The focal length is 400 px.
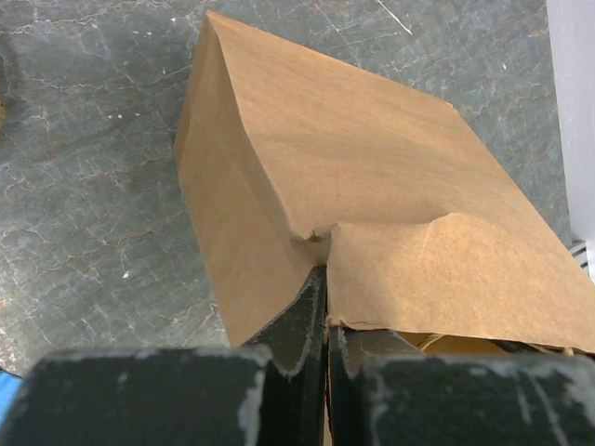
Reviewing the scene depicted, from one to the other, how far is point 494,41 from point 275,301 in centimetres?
60.7

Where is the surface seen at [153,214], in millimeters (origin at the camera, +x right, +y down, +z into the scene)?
(-123, -8, 360)

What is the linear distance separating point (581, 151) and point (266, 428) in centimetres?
85.0

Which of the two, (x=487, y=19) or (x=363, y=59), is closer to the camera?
(x=363, y=59)

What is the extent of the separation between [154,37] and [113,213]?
15.6 cm

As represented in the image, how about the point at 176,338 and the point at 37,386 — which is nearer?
the point at 37,386

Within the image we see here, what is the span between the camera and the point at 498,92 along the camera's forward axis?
59.3 centimetres

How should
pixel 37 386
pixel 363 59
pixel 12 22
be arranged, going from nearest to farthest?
pixel 37 386 → pixel 12 22 → pixel 363 59

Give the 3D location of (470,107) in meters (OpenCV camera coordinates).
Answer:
(0.251, -0.168, 0.562)

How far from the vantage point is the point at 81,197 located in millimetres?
334

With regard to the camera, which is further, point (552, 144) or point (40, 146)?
point (552, 144)

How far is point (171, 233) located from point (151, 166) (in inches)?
2.38

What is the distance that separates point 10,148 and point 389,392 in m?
0.362

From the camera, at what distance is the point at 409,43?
502 mm

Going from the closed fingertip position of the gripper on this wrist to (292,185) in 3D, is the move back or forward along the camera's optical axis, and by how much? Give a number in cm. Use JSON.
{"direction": "forward", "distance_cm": 2.5}

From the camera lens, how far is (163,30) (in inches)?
14.24

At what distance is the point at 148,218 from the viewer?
0.358 m

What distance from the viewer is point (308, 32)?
1.413 feet

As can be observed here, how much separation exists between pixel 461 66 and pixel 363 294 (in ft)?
1.764

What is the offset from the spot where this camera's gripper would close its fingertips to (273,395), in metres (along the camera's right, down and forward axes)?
(-0.014, -0.002, -0.108)

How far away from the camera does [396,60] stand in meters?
0.492

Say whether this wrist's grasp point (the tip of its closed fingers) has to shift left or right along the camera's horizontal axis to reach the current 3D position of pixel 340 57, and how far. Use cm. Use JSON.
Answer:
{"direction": "right", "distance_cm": 3.8}

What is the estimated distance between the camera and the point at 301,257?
154 mm

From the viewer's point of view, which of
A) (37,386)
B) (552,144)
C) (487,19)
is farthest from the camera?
(552,144)

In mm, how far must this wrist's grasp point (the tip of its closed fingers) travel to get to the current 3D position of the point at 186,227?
251

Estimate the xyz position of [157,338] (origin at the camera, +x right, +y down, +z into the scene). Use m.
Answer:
(-0.121, 0.101, 0.362)

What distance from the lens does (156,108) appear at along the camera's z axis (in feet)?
1.181
